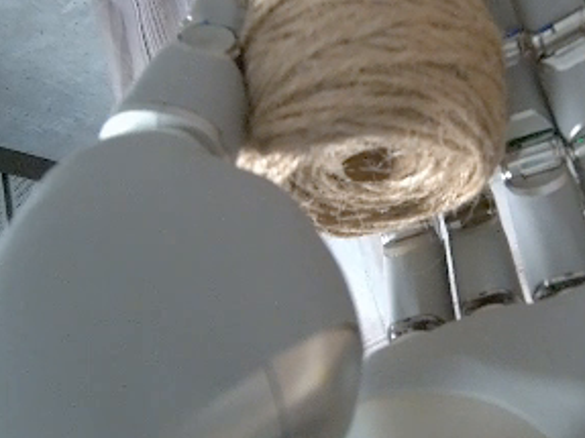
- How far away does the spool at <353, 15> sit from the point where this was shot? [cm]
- Maybe 8.4 cm.
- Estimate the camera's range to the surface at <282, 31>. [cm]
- The depth is 9.1 cm.
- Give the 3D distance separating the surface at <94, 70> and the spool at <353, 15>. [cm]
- Roughly 140.3 cm.
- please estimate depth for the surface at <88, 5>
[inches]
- Its depth is about 45.7 in.
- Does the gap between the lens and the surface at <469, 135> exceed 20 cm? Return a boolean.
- false
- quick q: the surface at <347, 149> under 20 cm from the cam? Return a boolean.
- true
